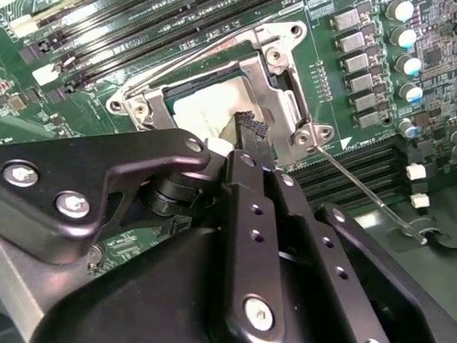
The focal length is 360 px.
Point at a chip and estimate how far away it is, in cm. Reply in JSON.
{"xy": [352, 41], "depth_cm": 16.0}
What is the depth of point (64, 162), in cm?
8.2
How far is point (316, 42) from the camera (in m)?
0.167
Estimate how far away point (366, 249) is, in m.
0.110
